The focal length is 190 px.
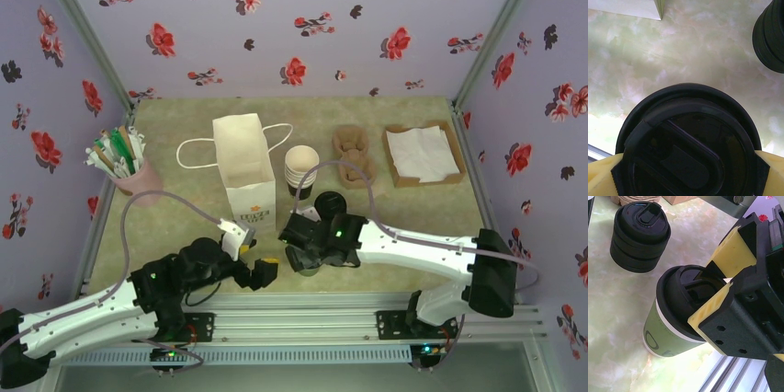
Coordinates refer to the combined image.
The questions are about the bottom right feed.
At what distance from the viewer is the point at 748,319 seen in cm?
11.4

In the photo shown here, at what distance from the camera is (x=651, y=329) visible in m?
0.215

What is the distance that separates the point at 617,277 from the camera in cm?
30.0

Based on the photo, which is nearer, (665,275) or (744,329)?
(744,329)

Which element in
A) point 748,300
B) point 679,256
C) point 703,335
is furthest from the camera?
point 679,256

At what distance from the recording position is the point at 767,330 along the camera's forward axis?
120 mm

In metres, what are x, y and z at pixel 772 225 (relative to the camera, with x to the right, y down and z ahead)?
(0.061, -0.048, 0.136)

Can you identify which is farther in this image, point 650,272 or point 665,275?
point 650,272

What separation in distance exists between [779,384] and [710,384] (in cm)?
21.3

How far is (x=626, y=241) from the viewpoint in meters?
0.266

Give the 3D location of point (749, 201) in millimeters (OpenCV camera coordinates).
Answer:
(37, -54, 111)

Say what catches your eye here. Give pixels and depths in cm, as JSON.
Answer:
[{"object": "takeout coffee", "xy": [671, 326], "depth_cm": 17.7}]

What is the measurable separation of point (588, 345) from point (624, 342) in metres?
0.045

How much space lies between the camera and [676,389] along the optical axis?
9.83 inches

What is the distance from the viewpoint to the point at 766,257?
0.369ft

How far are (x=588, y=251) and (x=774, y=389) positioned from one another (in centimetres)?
31.5

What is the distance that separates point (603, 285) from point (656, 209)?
0.145 m

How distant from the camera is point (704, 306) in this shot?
0.476ft
